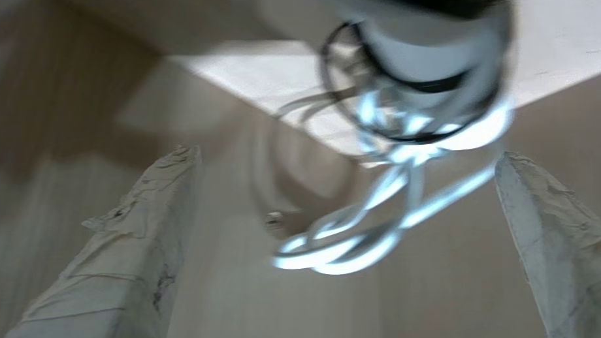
what is distance of the spot at column 110, row 194 to the camera
Report lengths in millimetres. Answer in JSON.
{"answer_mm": 143}
The spot at column 594, row 199 is how far from the camera (millimetres)? Answer in JSON.
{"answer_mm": 169}
Depth check: is the spot at column 456, row 166 in front of the spot at column 30, row 291 from the camera's point of view? Answer in JSON.
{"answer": false}
Range to the spot at column 488, row 207 (millimetres)? Answer in JSON.
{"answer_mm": 203}
